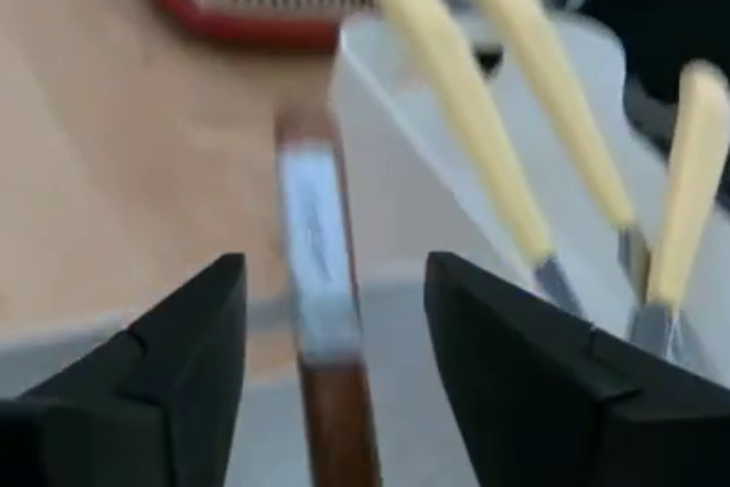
Question: How far sideways must you move the gripper to be aligned with the wooden-handled utensil at 706,100?
Answer: Right by 173mm.

Question: Give me the depth of the pale yellow knife handle at 409,0.
Answer: 214mm.

Question: Give the two-axis move, ignoring depth, that centers the gripper on the pale yellow knife handle at 409,0.
Answer: Right by 36mm / up by 37mm.

Question: Where along the depth axis is the wooden-handled utensil at 706,100, counting from the camera?
Answer: 257mm.

